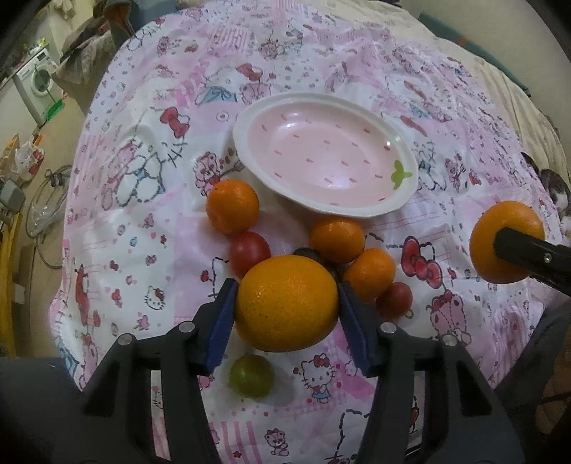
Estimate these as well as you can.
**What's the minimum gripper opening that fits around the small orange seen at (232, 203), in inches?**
1.6 in.

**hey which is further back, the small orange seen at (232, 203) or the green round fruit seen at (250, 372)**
The small orange.

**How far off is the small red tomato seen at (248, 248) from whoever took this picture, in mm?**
156 mm.

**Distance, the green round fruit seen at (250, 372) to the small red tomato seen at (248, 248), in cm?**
8.6 cm.

